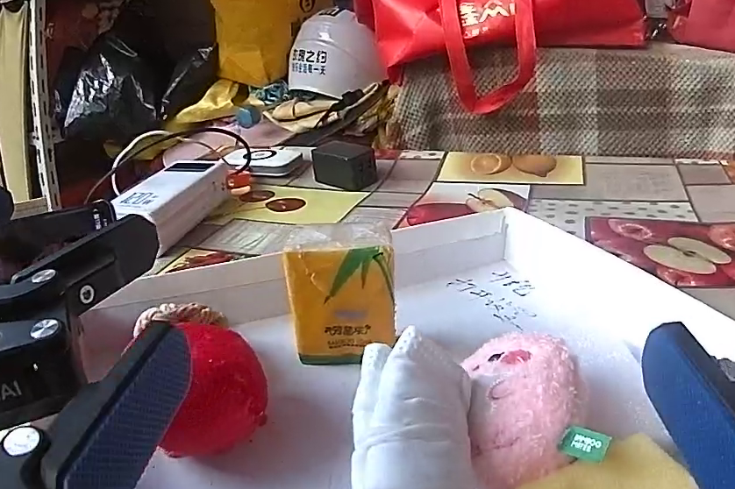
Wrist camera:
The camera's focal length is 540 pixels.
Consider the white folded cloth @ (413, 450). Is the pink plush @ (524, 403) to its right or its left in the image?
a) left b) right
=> b
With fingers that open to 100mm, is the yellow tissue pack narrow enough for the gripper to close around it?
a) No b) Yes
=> b
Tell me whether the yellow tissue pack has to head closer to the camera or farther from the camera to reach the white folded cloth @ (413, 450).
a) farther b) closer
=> b
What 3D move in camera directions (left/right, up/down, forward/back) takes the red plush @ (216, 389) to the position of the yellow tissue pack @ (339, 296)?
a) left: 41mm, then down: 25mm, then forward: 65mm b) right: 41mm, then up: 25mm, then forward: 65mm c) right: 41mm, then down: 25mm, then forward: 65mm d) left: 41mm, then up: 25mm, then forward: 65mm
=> b
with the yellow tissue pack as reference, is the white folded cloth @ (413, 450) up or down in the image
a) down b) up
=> a
